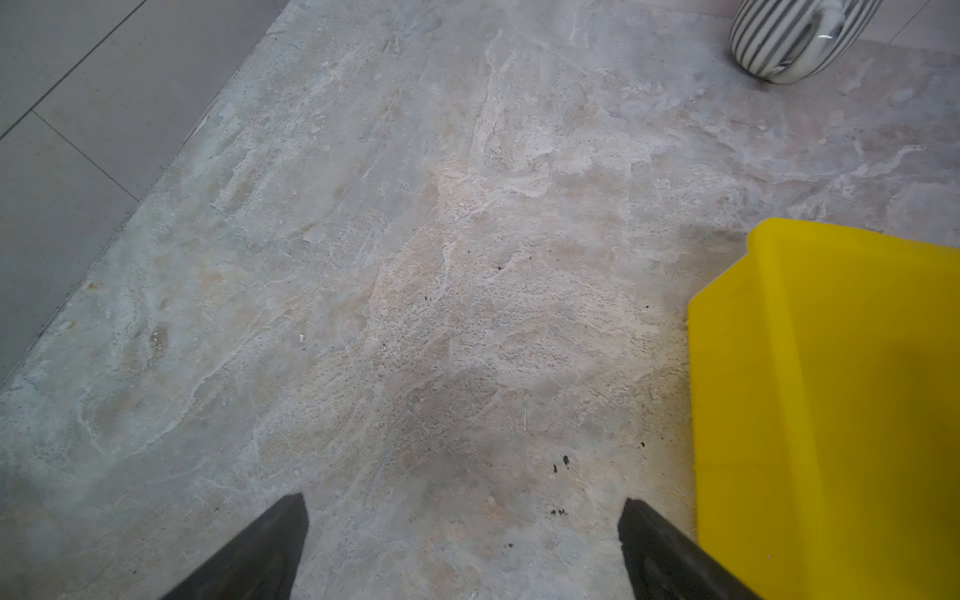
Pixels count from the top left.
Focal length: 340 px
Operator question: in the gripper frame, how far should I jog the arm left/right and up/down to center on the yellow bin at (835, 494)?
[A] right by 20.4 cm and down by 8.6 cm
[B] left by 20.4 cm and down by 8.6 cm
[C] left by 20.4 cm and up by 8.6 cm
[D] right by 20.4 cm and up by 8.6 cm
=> [A] right by 20.4 cm and down by 8.6 cm
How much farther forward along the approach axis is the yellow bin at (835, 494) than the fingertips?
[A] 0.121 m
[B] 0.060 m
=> [B] 0.060 m
